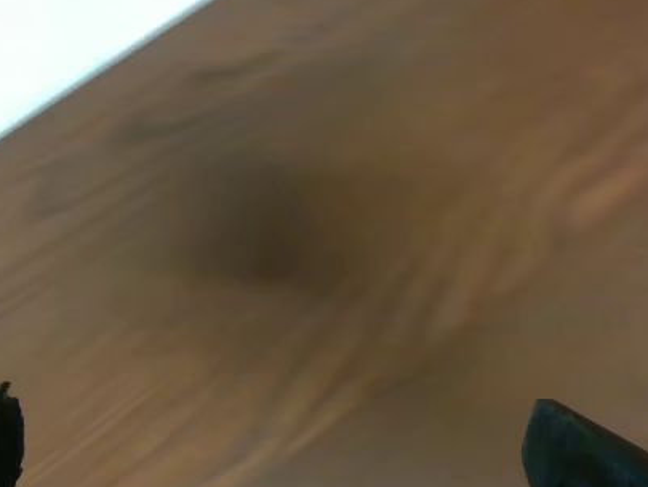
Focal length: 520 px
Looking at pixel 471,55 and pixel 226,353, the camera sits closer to pixel 226,353.
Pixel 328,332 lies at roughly 12.8 inches from the camera.
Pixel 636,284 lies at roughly 12.7 inches from the camera.
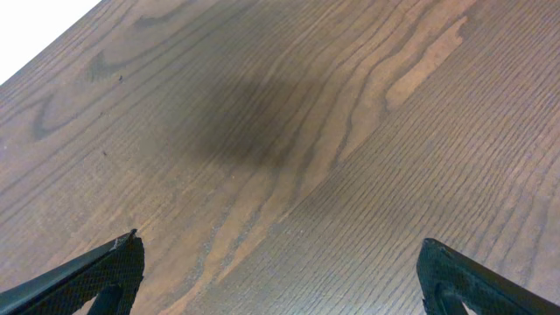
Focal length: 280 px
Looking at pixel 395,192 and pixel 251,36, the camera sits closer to pixel 395,192.
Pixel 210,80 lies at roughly 11.7 inches from the camera.
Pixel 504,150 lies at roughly 9.5 inches from the camera.
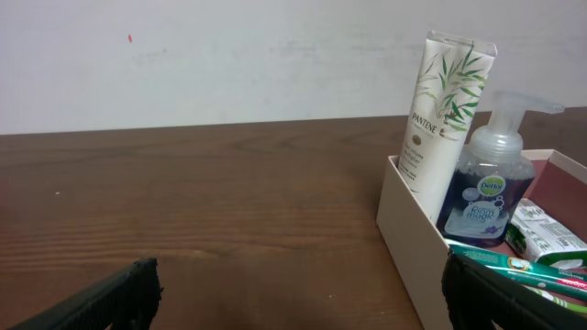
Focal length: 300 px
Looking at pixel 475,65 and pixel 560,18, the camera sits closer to pixel 475,65.
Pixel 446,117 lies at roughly 9.1 inches from the camera.
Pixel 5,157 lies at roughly 19.6 inches from the camera.
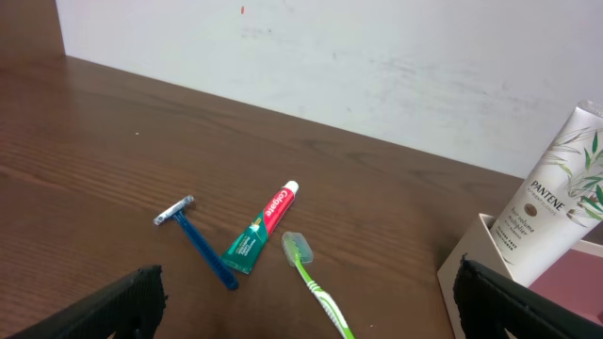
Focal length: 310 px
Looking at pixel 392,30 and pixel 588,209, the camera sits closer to pixel 588,209.
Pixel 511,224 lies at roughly 9.8 inches from the camera.
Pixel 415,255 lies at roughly 14.2 inches from the camera.
